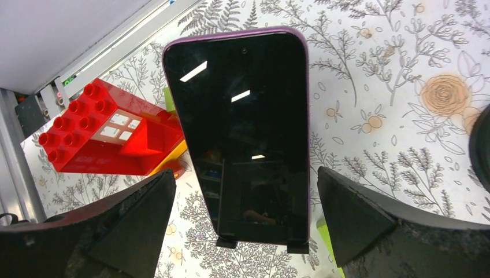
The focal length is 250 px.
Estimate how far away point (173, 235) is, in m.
0.278
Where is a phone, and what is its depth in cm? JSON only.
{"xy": [237, 72], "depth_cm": 11.8}
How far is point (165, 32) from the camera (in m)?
0.313
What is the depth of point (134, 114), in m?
0.183
